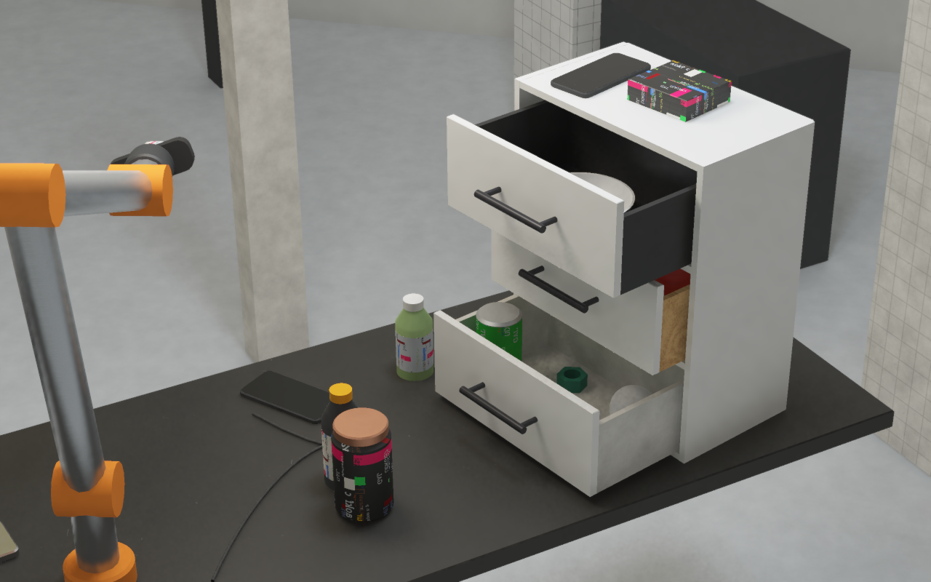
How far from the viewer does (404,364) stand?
2.568 metres

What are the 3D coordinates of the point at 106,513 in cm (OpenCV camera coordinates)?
(-42.9, 26.6, 209.2)

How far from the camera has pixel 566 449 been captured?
91.20 inches

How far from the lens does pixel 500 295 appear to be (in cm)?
279.0

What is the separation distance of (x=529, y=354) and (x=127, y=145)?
2.730m

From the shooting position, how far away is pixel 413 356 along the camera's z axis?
2555 millimetres

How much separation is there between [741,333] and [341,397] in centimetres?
54.5

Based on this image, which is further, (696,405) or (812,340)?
(812,340)

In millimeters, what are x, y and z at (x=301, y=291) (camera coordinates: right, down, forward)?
(-373, 1, 3980)

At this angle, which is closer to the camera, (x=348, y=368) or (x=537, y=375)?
(x=537, y=375)

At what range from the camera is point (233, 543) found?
88.43 inches

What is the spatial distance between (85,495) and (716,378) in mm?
849

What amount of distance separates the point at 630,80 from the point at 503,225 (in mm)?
257

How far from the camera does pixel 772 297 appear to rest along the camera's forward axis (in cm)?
237.3

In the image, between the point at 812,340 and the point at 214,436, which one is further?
the point at 812,340

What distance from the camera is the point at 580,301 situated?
2.365 meters

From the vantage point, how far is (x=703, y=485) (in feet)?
7.780
